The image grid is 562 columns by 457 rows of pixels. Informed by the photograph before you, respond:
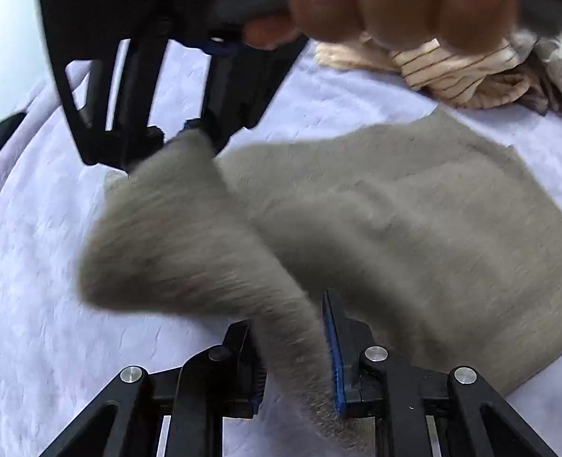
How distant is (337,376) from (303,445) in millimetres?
112

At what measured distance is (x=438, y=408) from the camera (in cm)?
5.8

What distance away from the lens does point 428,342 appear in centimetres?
16.2

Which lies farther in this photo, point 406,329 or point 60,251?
point 60,251

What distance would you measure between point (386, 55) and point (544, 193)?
308mm

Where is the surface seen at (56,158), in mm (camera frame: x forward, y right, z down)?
(344, -350, -104)

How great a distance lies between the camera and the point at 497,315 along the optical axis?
0.164m

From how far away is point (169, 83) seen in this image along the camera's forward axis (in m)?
0.416

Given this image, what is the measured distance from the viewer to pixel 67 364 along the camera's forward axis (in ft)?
0.578

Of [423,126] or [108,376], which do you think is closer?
[108,376]

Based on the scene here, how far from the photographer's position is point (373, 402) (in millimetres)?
61

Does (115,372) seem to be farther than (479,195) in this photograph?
No

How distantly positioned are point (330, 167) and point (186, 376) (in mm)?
225

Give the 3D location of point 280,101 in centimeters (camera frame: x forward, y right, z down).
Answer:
(34.4, -0.2, -15.9)

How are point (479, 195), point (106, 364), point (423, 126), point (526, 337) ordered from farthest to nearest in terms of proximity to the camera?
point (423, 126)
point (479, 195)
point (106, 364)
point (526, 337)

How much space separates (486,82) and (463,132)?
177 millimetres

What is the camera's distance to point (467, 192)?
23.0 cm

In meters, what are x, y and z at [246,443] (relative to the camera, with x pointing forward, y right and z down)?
(0.141, -0.023, 0.130)

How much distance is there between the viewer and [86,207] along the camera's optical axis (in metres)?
0.275

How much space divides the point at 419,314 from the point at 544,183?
0.788ft

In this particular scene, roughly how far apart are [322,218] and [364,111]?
180 millimetres

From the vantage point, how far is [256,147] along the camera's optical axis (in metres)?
0.277

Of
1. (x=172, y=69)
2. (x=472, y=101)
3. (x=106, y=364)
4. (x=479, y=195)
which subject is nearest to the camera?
(x=106, y=364)
